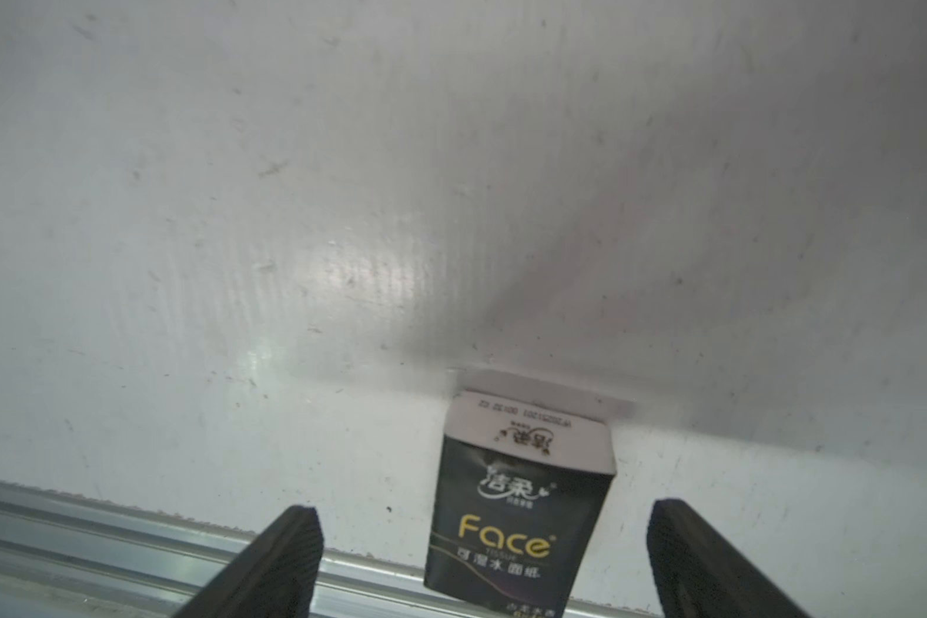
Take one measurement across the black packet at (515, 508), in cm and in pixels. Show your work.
Actual size: about 4.1 cm
Edge pixels: (436, 488), (592, 528)
Size in the image = sqrt((592 - 436)^2 + (528 - 488)^2) = 161 px
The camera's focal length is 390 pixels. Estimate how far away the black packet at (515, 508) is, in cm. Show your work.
Depth = focal length * actual size / size in the image = 390 * 4.1 / 161 = 9.9 cm
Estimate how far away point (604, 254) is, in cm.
9.6
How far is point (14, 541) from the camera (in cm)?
19.2
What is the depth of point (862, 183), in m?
0.082
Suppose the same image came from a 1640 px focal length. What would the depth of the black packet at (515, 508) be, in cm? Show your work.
Depth = focal length * actual size / size in the image = 1640 * 4.1 / 161 = 41.8 cm
